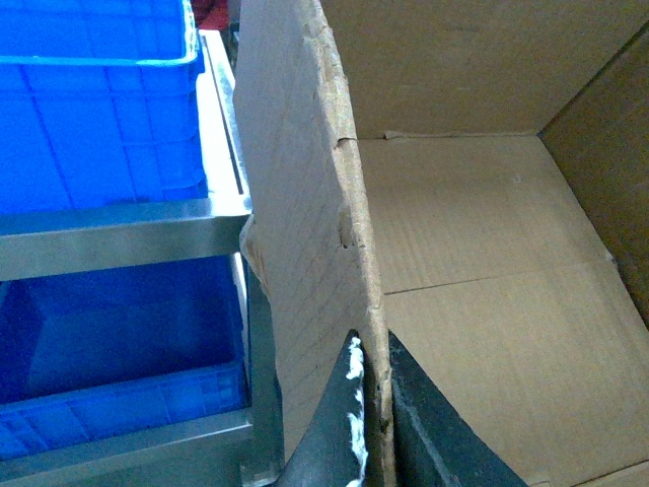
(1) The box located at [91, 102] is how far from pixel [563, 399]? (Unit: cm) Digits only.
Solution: 45.7
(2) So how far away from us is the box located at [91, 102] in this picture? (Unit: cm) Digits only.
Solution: 36.6
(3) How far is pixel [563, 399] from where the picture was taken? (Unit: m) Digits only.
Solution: 0.291
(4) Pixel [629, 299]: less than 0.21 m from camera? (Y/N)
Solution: N.
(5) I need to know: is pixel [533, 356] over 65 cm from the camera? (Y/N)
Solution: N.
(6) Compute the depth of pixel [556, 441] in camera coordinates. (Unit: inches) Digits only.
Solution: 10.9
